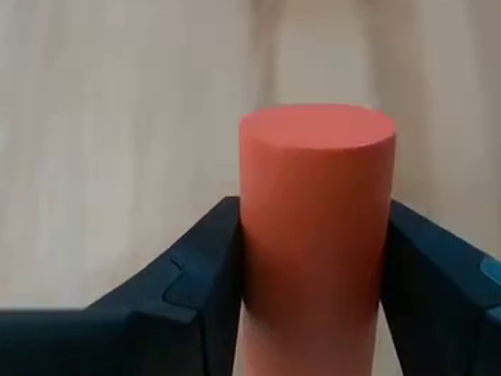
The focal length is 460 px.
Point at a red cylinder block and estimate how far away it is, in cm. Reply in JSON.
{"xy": [316, 190], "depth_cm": 7.4}
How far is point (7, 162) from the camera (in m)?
0.166
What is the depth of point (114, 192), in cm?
16.6
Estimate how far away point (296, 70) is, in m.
0.181
